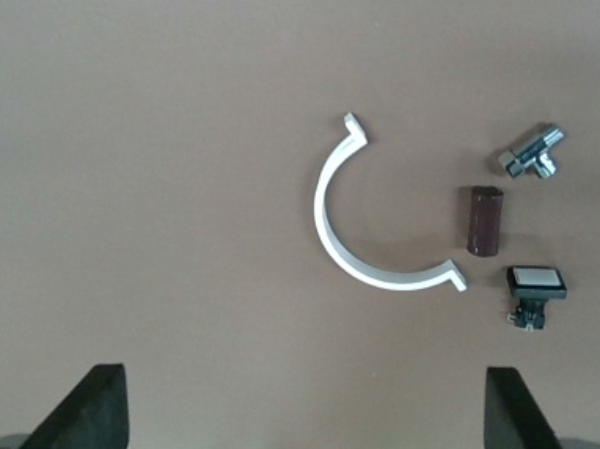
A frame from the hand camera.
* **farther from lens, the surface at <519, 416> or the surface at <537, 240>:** surface at <537, 240>
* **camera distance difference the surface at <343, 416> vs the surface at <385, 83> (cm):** 14.3
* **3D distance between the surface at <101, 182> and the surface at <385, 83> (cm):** 29.2
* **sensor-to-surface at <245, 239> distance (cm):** 61.1
